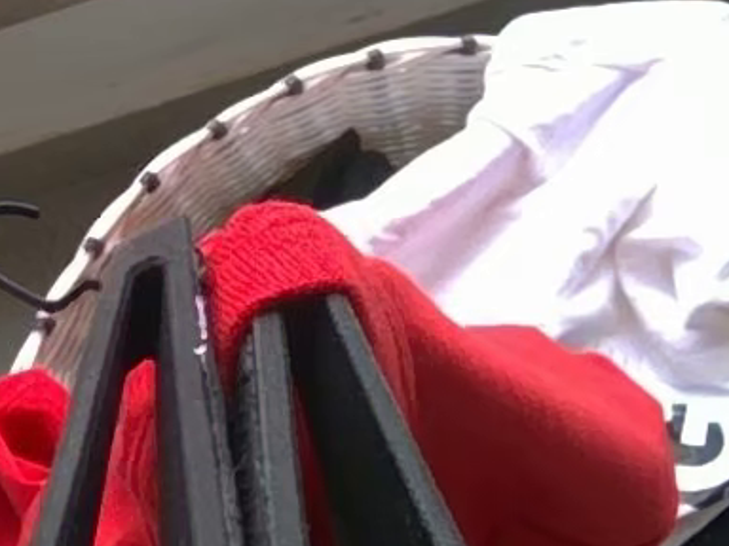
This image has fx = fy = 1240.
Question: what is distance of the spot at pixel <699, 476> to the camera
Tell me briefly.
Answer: It's 50.8 cm away.

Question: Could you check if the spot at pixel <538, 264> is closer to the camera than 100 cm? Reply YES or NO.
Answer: YES

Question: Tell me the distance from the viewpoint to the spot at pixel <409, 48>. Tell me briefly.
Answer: Approximately 57.0 cm.

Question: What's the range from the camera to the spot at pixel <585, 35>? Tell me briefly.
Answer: It's roughly 55.0 cm from the lens.

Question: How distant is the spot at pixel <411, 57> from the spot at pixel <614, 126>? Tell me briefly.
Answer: That's roughly 9.4 cm.

